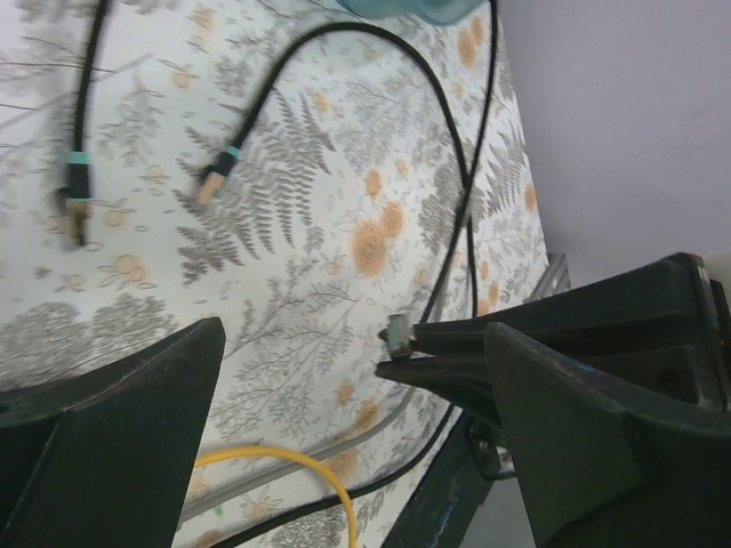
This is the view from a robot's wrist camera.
1. Depth of the spot at 205,299 from the viewer?
1. 26.4 cm
2. 15.4 cm
1
2. Taking depth into account, what's the distance between the spot at 205,299 and the spot at 262,330?
1. 3.1 cm
2. 4.7 cm
3. 2.0 cm
2
3. I'd like the distance from the camera to the spot at 262,330.
1. 29.6 cm
2. 19.5 cm
3. 12.8 cm
1
4. Is the spot at 167,298 less than 10 cm out from the lens?
1. No
2. Yes
1
5. What's farther from the viewpoint: the spot at 320,53 or the spot at 624,483?
1. the spot at 320,53
2. the spot at 624,483
1
6. What's the distance from my viewpoint to the spot at 353,153?
1. 77.8 cm
2. 35.8 cm
2
7. What depth does the camera see the spot at 342,255 at?
1. 66.5 cm
2. 35.1 cm
2
